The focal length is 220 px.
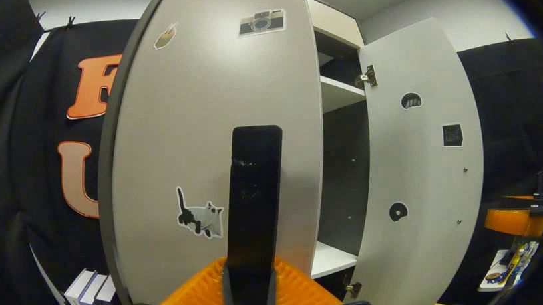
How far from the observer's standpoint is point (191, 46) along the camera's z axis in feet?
0.58

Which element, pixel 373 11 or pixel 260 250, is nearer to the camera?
pixel 260 250

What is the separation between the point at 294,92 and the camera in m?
0.15

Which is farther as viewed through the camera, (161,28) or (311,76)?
(161,28)

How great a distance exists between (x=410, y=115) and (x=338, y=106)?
21.9 centimetres

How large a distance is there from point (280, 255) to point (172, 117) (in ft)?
0.50

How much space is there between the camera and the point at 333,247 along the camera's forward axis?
53.0 cm

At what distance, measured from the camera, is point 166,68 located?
7.00 inches

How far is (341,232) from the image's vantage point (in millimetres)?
516

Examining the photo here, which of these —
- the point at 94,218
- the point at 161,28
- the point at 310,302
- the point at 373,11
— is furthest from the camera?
the point at 373,11

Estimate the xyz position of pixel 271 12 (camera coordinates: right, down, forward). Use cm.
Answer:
(0.4, -15.5, 16.7)

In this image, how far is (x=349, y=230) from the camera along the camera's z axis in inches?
19.26

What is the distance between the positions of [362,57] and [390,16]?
1.44 meters

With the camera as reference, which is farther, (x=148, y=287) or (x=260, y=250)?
(x=148, y=287)

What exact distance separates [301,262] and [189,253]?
0.09 meters

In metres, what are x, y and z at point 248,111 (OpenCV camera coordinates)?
(-0.017, -0.034, 0.155)

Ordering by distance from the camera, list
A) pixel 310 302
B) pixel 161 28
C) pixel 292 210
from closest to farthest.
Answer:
pixel 310 302, pixel 292 210, pixel 161 28

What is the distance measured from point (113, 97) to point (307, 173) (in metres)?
0.22

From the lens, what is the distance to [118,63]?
55.5 centimetres

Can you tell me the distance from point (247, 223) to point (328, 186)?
1.668ft

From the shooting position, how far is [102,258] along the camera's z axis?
466 millimetres

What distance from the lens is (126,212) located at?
16.3cm

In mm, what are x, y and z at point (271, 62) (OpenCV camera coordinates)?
(1, -83, 158)
